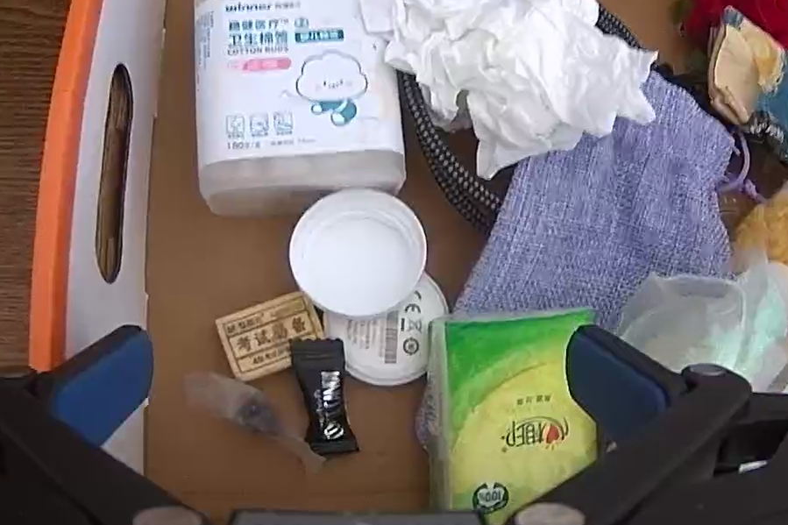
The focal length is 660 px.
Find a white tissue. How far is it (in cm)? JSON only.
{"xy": [528, 65], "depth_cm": 18.8}
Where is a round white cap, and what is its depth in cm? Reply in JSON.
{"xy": [357, 255], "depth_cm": 19.8}
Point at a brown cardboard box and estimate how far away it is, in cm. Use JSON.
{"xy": [128, 247], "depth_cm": 19.6}
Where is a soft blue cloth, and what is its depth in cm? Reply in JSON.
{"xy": [610, 211], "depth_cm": 20.8}
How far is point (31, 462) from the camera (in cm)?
6.7
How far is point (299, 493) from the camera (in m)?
0.194
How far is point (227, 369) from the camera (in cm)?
20.6
